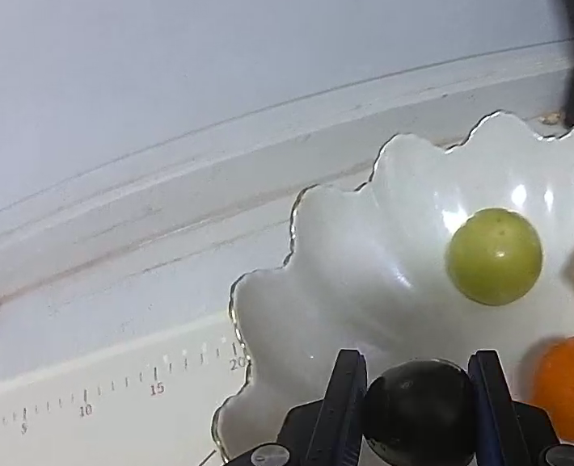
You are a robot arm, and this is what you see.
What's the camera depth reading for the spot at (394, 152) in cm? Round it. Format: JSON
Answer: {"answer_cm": 26}
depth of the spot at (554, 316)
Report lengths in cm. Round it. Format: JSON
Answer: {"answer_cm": 23}
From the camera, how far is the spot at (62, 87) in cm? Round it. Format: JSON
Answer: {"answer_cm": 29}
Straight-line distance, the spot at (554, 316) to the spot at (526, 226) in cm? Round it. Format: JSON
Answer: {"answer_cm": 5}
